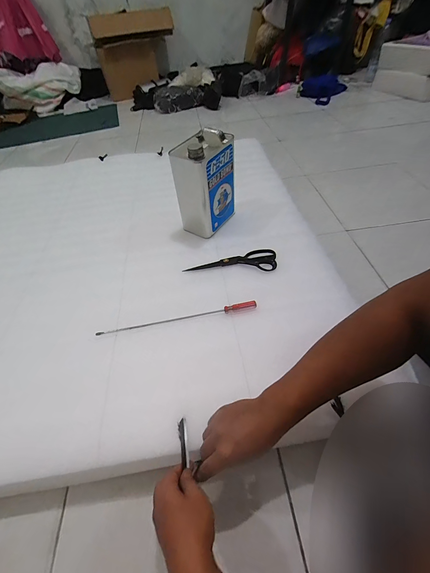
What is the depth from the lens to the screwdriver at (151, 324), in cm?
57.2
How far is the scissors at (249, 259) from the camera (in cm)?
68.9
